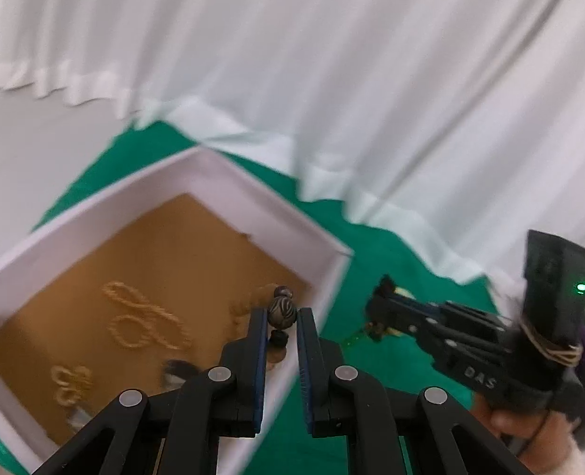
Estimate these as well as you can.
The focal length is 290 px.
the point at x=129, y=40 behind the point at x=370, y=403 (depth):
39.5 cm.
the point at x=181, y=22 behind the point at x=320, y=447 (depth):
9.0 cm.
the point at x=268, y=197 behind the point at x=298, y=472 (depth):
17.3 cm.
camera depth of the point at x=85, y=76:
50.1 cm.
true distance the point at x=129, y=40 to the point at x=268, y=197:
49.0 cm.
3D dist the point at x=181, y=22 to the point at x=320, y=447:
75.5 cm.
